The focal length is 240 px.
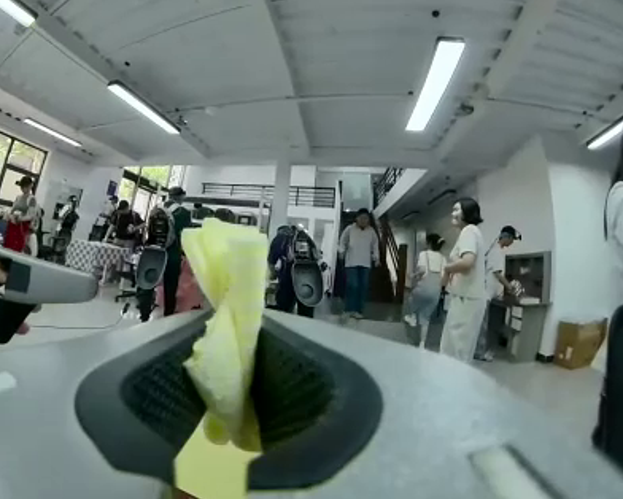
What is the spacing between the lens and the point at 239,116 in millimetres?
2663

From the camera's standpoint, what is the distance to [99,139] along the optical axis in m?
2.757

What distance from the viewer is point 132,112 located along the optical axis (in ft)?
7.181

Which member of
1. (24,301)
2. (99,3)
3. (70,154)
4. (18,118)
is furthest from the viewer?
(70,154)

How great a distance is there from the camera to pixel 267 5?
1.059 meters

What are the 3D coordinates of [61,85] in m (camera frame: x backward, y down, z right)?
(-1.369, -1.881, -2.926)

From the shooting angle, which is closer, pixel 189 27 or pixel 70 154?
pixel 189 27

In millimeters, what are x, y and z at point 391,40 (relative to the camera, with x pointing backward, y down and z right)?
(-1542, -1614, 786)

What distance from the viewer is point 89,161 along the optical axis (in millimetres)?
3220

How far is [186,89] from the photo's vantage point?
204.9cm

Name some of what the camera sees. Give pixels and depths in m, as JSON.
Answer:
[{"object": "cloth", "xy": [228, 317], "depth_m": 0.085}]

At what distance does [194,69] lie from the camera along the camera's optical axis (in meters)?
1.734

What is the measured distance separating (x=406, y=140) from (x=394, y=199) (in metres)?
1.760

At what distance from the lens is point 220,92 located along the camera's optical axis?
2.156m

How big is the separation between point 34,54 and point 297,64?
291.9 cm

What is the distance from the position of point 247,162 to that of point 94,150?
317.0 centimetres

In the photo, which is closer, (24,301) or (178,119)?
(24,301)

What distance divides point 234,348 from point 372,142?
3.769m
